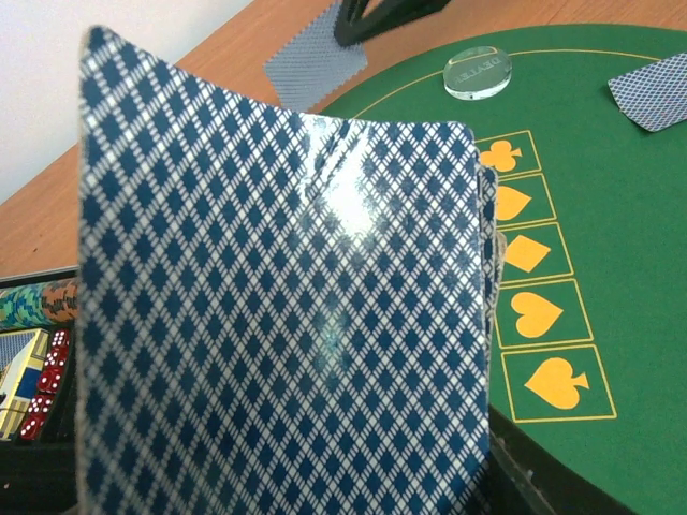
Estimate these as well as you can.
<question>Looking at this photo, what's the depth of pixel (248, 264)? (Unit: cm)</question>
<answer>about 6.0 cm</answer>
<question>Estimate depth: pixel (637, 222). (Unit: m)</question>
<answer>about 0.282 m</answer>
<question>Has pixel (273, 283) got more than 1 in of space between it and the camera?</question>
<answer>yes</answer>
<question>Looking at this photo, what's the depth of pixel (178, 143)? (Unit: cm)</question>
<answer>about 5.6 cm</answer>
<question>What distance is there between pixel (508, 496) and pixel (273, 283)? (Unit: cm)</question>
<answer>about 4.4 cm</answer>
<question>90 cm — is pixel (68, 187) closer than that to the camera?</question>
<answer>yes</answer>
